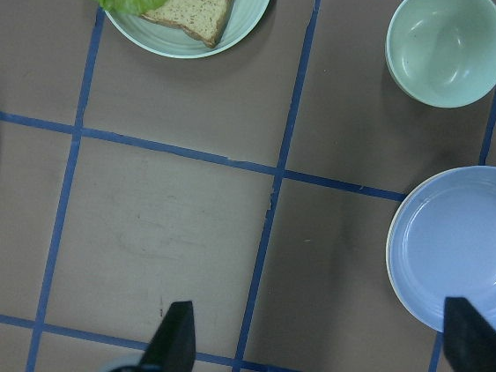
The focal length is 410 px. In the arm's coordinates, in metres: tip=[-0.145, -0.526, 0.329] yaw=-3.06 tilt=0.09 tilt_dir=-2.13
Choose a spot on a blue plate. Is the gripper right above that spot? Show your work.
Blue plate: at (474, 235)
Going straight down, the gripper lands at: (281, 199)
Gap right in the image: about 0.237 m
Gap up in the image: about -0.049 m
Image right, in the arm's axes = (cos(yaw), sin(yaw)) = (cos(-3.06), sin(-3.06)) = (-0.997, -0.082)
Image up, in the arm's axes = (-sin(yaw), cos(yaw)) = (0.082, -0.997)
Move = gap right * image right + gap up * image up = 0.237 * (-0.997, -0.082) + (-0.049) * (0.082, -0.997) = (-0.240, 0.029) m
Target = tip + move = (-0.145, -0.526) + (-0.240, 0.029) = (-0.385, -0.497) m
Distance to move = sqrt((-0.240)^2 + 0.029^2) = 0.242 m
Lined up (within 0.02 m)? 0.242 >= 0.02, so no
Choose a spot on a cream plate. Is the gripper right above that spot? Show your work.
Cream plate: at (161, 40)
Going straight down, the gripper lands at: (281, 199)
Gap right in the image: about -0.135 m
Gap up in the image: about 0.188 m
Image right, in the arm's axes = (cos(yaw), sin(yaw)) = (cos(-3.06), sin(-3.06)) = (-0.997, -0.082)
Image up, in the arm's axes = (-sin(yaw), cos(yaw)) = (0.082, -0.997)
Move = gap right * image right + gap up * image up = -0.135 * (-0.997, -0.082) + 0.188 * (0.082, -0.997) = (0.150, -0.176) m
Target = tip + move = (-0.145, -0.526) + (0.150, -0.176) = (0.005, -0.702) m
Distance to move = sqrt(0.150^2 + (-0.176)^2) = 0.231 m
Lined up (within 0.02 m)? 0.231 >= 0.02, so no
